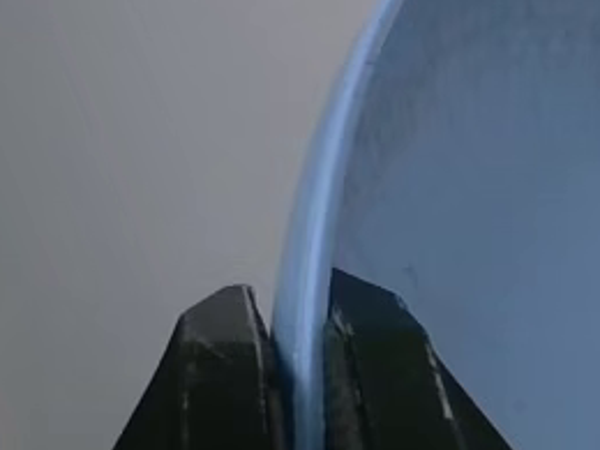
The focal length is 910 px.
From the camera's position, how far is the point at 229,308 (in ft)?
0.260

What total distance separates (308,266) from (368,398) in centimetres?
1.3

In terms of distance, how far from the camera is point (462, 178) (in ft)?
0.450

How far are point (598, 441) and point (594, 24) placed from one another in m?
0.069

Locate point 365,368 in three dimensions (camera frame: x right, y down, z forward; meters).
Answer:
(0.005, 0.012, 0.075)

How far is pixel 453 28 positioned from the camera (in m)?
0.134

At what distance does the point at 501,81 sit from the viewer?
14.5 cm

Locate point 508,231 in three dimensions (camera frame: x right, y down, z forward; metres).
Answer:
(0.031, 0.001, 0.144)

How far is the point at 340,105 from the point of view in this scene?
93 mm

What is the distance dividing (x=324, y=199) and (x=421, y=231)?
0.159 ft

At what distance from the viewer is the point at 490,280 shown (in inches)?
5.49

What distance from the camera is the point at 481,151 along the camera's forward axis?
141 millimetres

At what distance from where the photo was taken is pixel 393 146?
0.125m

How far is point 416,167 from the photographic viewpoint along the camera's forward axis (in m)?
0.129

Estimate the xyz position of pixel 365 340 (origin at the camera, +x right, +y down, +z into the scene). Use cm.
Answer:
(0.5, 1.0, 7.7)

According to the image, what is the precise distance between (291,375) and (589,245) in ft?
0.308
